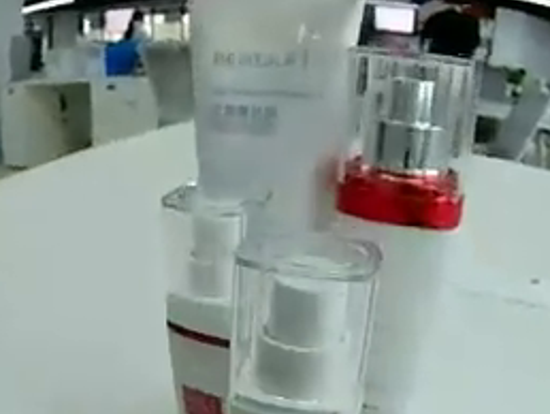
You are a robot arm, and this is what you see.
<question>The tube located at (x=271, y=99) to the red-collared bottle located at (x=406, y=248), how far?
1: 8.6 cm
2: 6.0 cm</question>
<answer>2: 6.0 cm</answer>
<question>How far is the surface at (x=544, y=50) beyond the tube located at (x=271, y=99) as seen from the camera?
1: 187.6 cm
2: 274.6 cm
3: 128.1 cm
4: 402.0 cm</question>
<answer>4: 402.0 cm</answer>
<question>In terms of depth, which comes first from the camera: the surface at (x=43, y=293) or the red-collared bottle located at (x=406, y=248)?
1: the red-collared bottle located at (x=406, y=248)
2: the surface at (x=43, y=293)</question>
<answer>1: the red-collared bottle located at (x=406, y=248)</answer>
<question>I'm trying to tell which is farther from the camera, the surface at (x=440, y=274) or the surface at (x=295, y=276).
1: the surface at (x=295, y=276)
2: the surface at (x=440, y=274)</question>
<answer>2: the surface at (x=440, y=274)</answer>
